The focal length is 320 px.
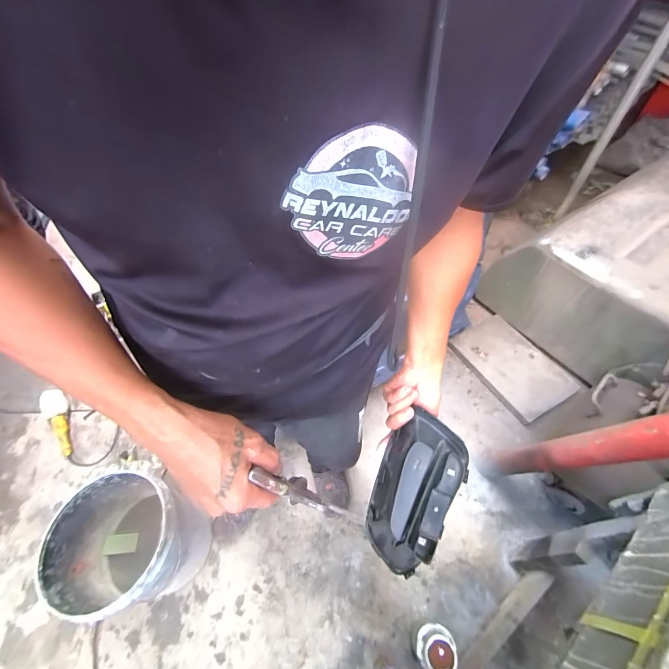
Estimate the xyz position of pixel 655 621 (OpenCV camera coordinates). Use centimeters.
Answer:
(36.3, 32.5, 36.6)

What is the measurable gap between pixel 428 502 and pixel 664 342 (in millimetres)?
997

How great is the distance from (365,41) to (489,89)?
7.3cm

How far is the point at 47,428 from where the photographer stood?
1251 millimetres

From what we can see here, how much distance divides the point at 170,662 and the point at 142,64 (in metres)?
1.293

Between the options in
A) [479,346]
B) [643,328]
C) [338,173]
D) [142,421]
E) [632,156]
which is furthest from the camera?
[632,156]

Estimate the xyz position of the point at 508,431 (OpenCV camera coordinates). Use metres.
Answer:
(0.654, 0.366, 1.212)

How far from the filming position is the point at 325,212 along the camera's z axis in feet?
0.598

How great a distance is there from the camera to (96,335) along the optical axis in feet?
0.879

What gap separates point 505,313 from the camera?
1402mm

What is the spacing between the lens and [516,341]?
1381 mm

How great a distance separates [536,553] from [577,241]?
3.232 feet

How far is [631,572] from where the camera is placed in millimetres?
454

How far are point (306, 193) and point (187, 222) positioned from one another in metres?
0.071

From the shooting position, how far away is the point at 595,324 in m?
1.194

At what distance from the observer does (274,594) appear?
3.139ft

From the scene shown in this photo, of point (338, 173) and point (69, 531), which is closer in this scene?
point (338, 173)

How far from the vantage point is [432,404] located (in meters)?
0.503

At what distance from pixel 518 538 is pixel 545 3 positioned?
1.275 m

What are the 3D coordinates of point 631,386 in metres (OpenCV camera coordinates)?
(0.775, 0.135, 0.843)

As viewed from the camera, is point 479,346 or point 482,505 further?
point 479,346

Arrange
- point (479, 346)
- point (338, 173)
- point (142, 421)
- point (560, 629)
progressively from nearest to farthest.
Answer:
point (338, 173) < point (142, 421) < point (560, 629) < point (479, 346)

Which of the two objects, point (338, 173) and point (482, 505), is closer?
point (338, 173)
